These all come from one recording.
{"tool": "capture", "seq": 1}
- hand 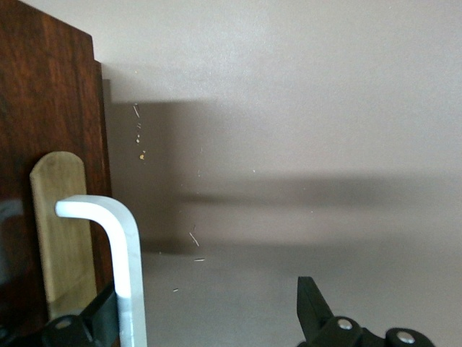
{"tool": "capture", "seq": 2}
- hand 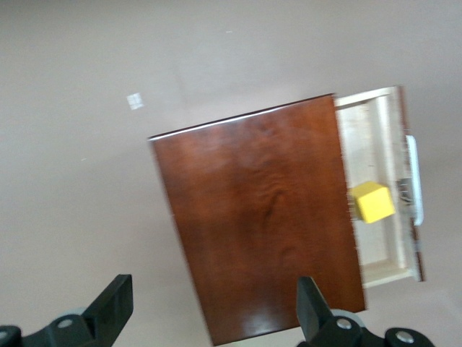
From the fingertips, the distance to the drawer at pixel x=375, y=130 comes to 41.3 cm.
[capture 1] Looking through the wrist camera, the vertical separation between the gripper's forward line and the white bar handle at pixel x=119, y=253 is 3.1 cm up.
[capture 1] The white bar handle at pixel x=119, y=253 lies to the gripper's left.
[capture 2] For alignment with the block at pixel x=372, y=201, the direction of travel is right.
